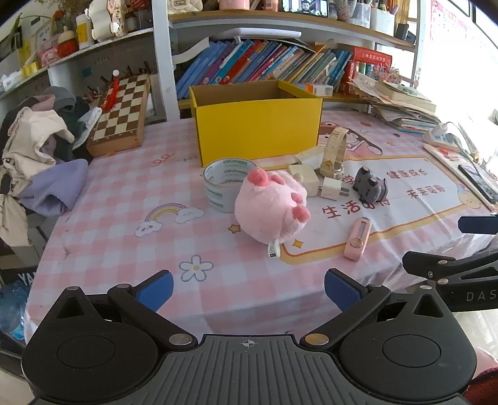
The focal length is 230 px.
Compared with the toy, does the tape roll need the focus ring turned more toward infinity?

yes

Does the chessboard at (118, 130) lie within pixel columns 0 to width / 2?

yes

